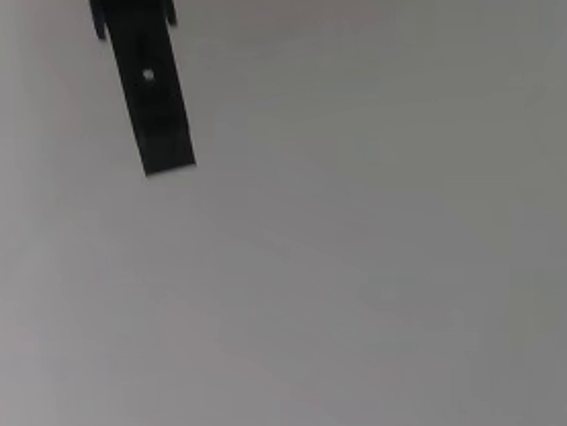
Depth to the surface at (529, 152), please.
614 mm
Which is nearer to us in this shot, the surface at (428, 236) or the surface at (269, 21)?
The surface at (428, 236)
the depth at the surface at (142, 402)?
683 mm
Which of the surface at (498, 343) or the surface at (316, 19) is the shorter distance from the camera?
The surface at (498, 343)
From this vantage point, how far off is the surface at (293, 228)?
671 mm
